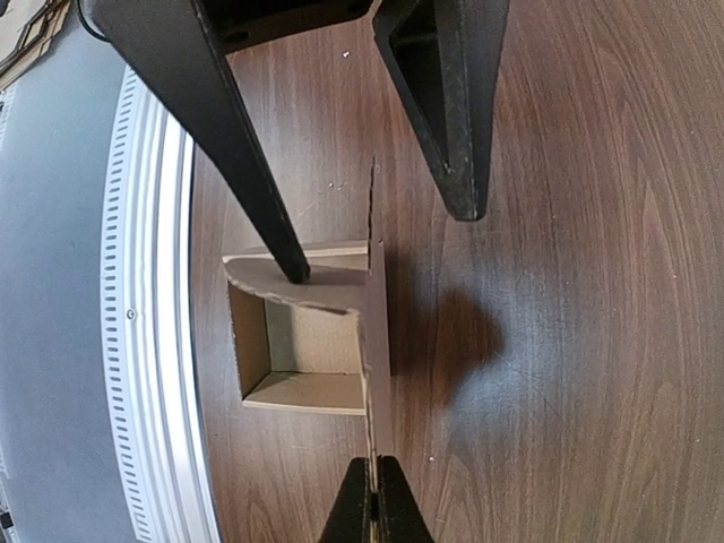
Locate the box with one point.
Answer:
[320, 342]

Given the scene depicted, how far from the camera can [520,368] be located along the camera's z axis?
0.923 feet

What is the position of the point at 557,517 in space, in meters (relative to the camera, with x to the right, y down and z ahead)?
(0.163, 0.213, 0.255)

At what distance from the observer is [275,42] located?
345 mm

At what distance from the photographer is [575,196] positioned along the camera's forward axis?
28.6cm

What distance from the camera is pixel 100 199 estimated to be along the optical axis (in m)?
0.362

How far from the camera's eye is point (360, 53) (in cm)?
32.6

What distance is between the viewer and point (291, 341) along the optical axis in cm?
30.2

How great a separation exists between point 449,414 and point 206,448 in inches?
9.11

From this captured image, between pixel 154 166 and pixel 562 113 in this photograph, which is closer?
pixel 562 113

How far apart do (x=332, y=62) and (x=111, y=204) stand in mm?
282

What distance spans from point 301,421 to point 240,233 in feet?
0.568

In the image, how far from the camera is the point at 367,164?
31.6 centimetres

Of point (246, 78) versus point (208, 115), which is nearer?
point (208, 115)

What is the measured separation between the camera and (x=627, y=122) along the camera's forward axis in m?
0.280

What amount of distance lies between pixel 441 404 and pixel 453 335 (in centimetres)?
5.7

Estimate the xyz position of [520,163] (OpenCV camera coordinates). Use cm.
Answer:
(12.8, -8.8, 29.6)

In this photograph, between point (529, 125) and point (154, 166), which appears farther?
point (154, 166)
